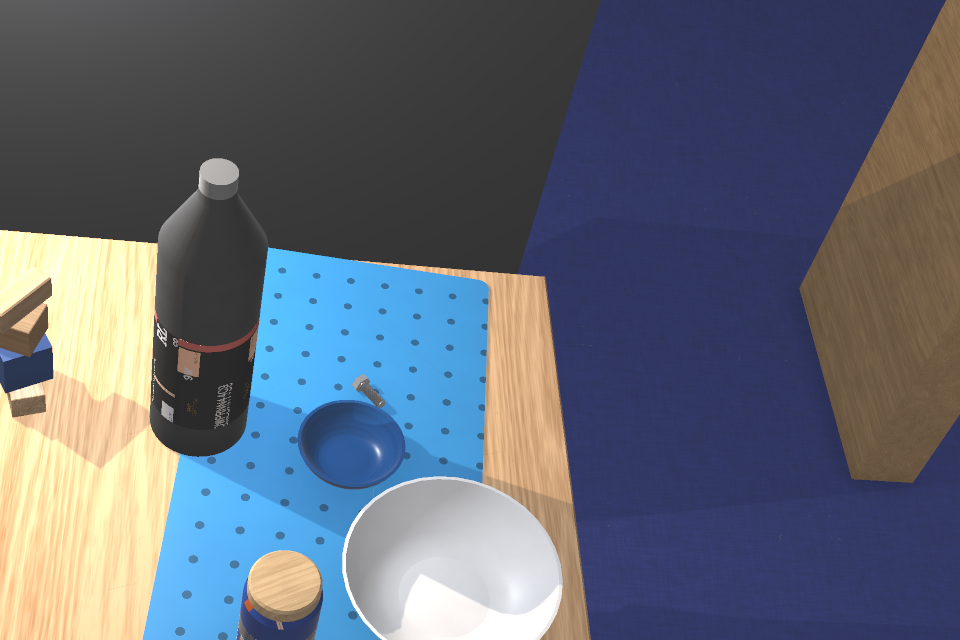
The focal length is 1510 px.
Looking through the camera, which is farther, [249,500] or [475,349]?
[475,349]

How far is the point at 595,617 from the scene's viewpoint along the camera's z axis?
2168 millimetres

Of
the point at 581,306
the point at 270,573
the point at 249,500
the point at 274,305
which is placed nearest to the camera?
the point at 270,573

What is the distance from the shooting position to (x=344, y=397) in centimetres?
143.6

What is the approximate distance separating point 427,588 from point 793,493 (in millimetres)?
1211

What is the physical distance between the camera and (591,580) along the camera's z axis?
2.209 m

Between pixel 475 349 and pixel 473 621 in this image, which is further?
pixel 475 349

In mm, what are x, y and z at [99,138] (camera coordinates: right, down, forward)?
(-402, -192, 1595)

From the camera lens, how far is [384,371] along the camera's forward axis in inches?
57.73

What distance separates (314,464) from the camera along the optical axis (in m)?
1.365

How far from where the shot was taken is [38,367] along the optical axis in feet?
4.381

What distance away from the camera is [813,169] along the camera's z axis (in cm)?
294.1

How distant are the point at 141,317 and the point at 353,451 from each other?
253 mm

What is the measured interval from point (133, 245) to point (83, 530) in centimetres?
34.1

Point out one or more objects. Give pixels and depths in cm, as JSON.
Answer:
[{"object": "bowl", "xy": [451, 564], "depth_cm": 132.9}]

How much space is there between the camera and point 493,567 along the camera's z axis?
4.370 ft

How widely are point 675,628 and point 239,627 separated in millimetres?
1109

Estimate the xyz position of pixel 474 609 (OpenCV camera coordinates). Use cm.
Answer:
(-0.5, 25.0, 130.4)
